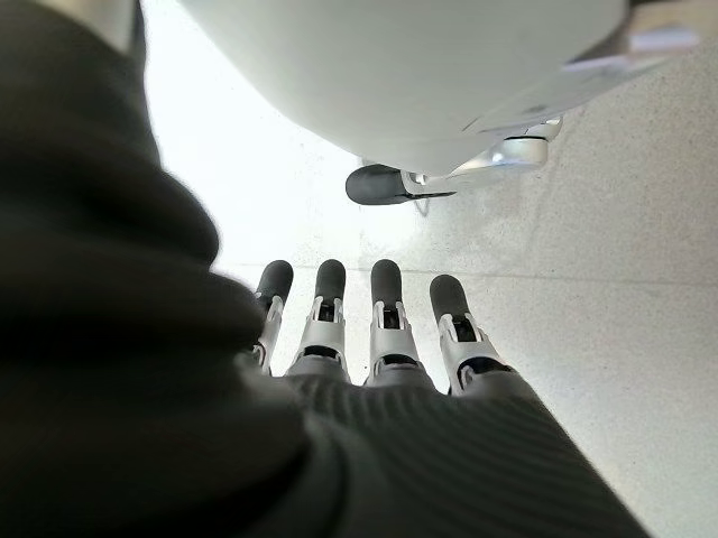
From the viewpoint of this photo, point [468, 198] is 21.0 in away.
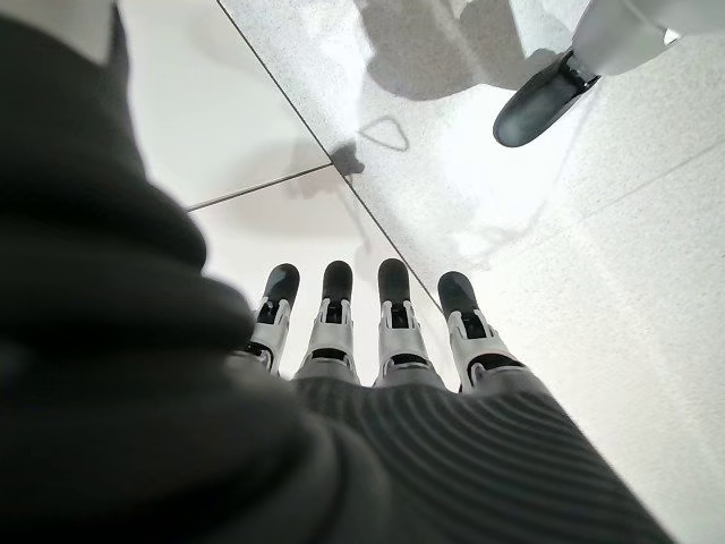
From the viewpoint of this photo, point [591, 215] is 20.3 in away.
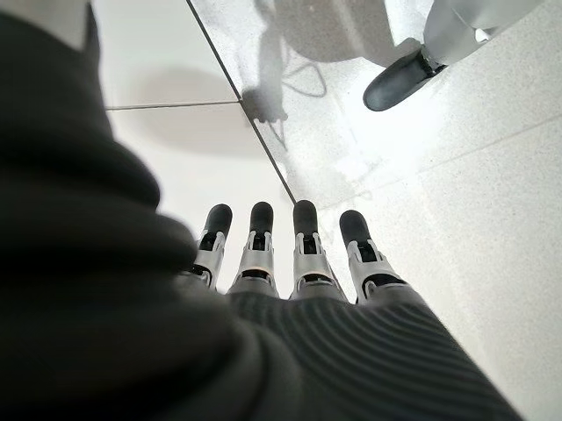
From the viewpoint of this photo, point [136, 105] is 11.4 in away.
